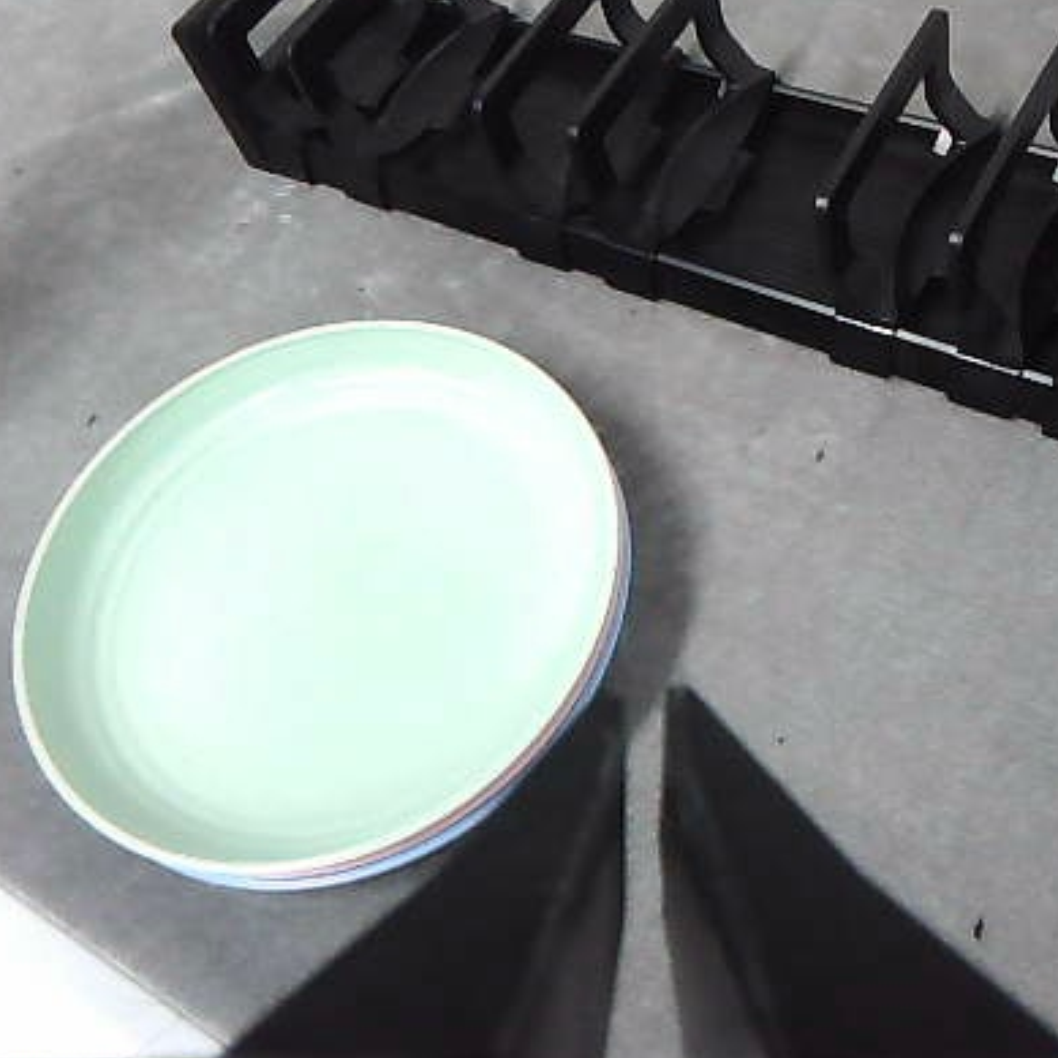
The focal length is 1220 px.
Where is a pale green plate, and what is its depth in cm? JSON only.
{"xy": [325, 596], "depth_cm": 43.0}
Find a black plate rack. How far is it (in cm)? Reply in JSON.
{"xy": [964, 257], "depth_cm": 39.6}
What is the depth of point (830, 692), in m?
0.389
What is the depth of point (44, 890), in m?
0.399
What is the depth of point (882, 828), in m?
0.363
